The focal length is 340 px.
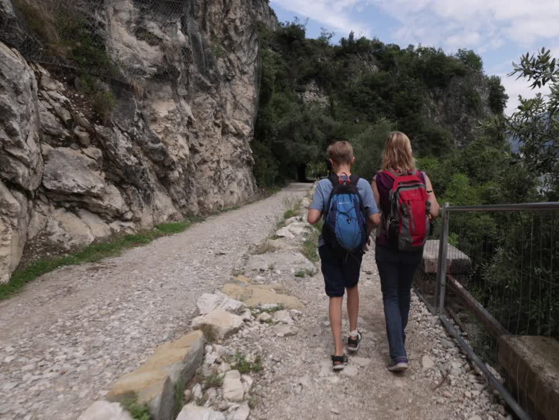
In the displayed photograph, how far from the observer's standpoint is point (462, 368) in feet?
9.76

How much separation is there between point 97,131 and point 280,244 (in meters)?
5.59

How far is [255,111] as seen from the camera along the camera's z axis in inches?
933

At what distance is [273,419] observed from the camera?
2435mm

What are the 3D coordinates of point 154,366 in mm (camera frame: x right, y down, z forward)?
(-916, 1143, 2534)

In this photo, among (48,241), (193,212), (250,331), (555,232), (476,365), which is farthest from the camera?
(193,212)

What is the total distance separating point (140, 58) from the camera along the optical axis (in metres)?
11.7

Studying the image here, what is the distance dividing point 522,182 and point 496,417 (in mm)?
3021

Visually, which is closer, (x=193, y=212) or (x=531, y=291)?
(x=531, y=291)

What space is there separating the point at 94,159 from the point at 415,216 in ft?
27.0

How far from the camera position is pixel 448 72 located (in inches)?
2122

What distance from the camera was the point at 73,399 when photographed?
260cm

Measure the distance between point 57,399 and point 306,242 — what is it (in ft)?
18.6

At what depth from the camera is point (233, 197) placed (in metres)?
18.7

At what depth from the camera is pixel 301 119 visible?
1234 inches

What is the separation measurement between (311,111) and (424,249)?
1189 inches

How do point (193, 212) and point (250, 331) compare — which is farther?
point (193, 212)

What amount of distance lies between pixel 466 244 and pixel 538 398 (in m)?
2.30

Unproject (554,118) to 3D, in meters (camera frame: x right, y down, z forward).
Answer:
(2.90, -0.96, 3.42)

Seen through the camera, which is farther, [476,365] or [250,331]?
[250,331]

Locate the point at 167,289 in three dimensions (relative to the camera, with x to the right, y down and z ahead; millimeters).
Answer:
(-1641, 1171, 5077)

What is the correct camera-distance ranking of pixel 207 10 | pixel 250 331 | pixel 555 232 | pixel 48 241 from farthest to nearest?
1. pixel 207 10
2. pixel 48 241
3. pixel 250 331
4. pixel 555 232

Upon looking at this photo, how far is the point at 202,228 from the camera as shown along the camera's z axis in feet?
35.9
